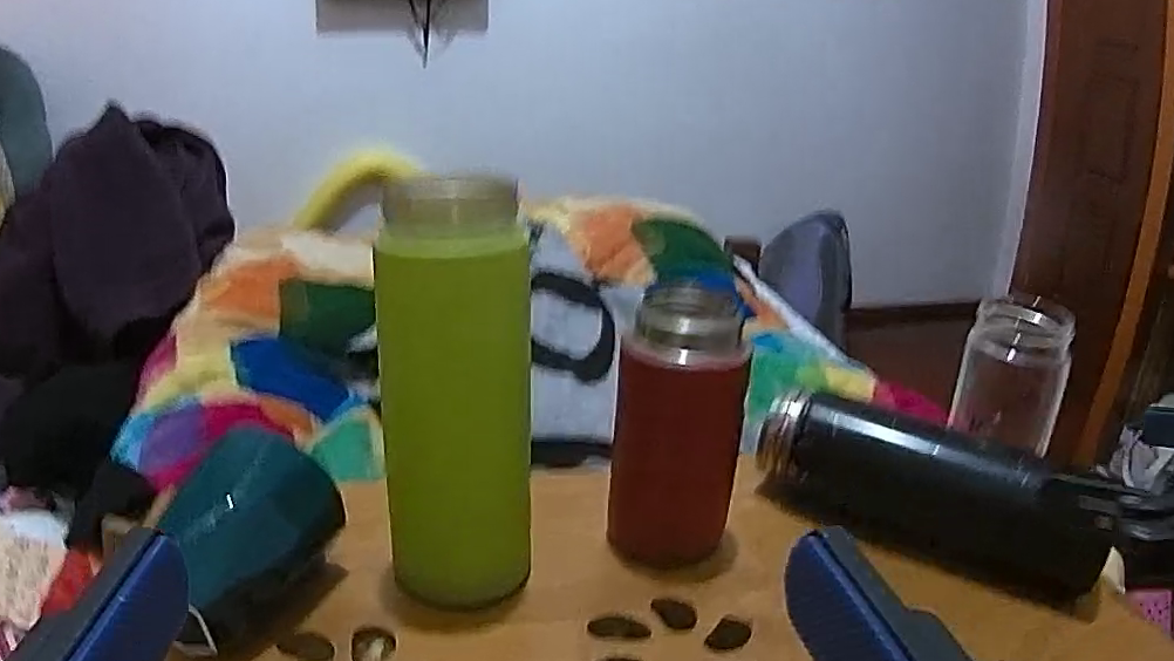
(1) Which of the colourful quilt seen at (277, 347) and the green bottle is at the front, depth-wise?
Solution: The green bottle
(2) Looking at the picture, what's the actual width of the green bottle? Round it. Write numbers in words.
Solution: Six centimetres
